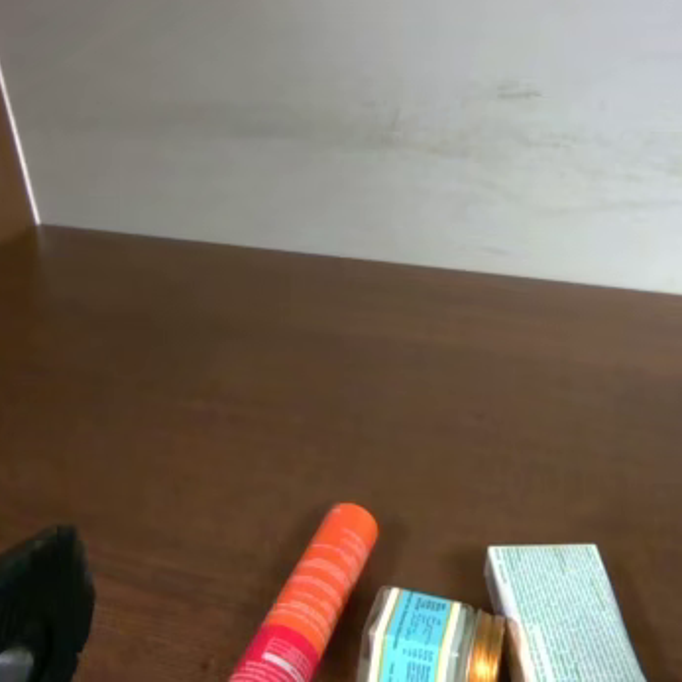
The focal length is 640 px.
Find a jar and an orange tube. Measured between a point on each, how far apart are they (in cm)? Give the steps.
Jar: at (431, 639), depth ≈ 23.8 cm
Orange tube: at (291, 639), depth ≈ 24.4 cm
Gap across the image ≈ 5.4 cm
Depth gap = 24.4 − 23.8 = 0.6 cm
Straight-line distance = √(gap across the image² + depth gap²) = √(5.4² + 0.6²) = 5.4 cm
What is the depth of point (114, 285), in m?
0.588
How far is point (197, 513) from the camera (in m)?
0.342
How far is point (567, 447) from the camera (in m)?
0.401
